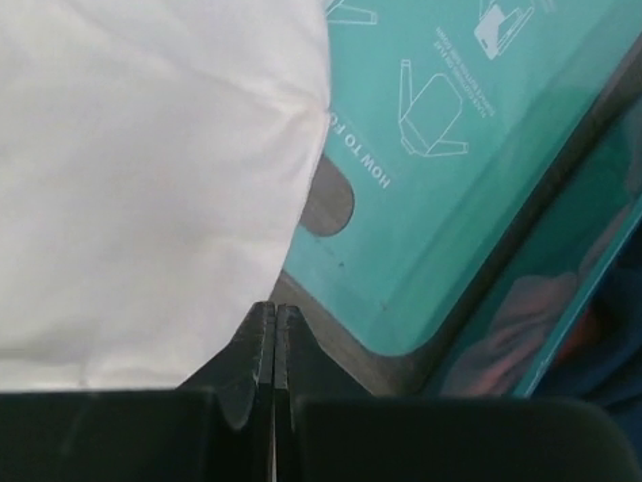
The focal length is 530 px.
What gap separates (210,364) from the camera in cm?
9.6

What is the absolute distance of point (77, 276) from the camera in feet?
0.596

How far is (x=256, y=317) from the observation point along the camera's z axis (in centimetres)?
12.8

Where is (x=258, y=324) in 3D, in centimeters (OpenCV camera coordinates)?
(-1.5, 1.9, 12.2)

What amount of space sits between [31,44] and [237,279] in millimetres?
108

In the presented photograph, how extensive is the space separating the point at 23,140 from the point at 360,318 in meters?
0.163

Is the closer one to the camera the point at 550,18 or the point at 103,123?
the point at 103,123

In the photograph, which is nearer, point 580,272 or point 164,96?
point 164,96

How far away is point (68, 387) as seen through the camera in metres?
0.178

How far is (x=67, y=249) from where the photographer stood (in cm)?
18.0

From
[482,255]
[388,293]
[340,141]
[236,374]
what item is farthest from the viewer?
[482,255]

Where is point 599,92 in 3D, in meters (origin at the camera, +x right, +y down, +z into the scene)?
(0.166, -0.089, 0.329)

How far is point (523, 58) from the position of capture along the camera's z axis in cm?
29.2

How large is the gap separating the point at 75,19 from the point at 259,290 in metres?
0.117

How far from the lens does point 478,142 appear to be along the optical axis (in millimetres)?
283

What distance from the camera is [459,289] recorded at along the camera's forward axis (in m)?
0.289

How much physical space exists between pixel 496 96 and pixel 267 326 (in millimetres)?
217

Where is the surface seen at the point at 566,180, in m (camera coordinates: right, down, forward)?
(0.144, -0.035, 0.322)

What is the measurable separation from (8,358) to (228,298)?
79 millimetres

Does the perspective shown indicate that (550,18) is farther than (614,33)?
No

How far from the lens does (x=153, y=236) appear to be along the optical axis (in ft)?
0.629

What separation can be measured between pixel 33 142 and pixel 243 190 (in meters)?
0.075

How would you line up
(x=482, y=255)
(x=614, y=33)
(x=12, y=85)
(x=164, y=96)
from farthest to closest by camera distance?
1. (x=614, y=33)
2. (x=482, y=255)
3. (x=164, y=96)
4. (x=12, y=85)
